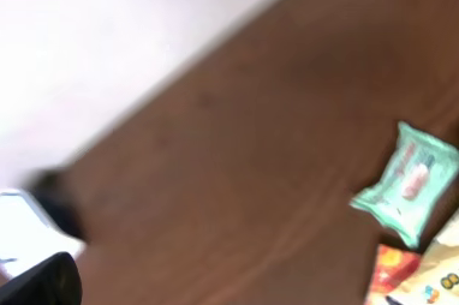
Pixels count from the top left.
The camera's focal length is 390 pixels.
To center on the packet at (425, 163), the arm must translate right.
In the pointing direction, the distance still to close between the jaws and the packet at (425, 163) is 32.0 centimeters.
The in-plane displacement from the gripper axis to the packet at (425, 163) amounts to 18.4 centimeters to the right and 14.7 centimeters down.
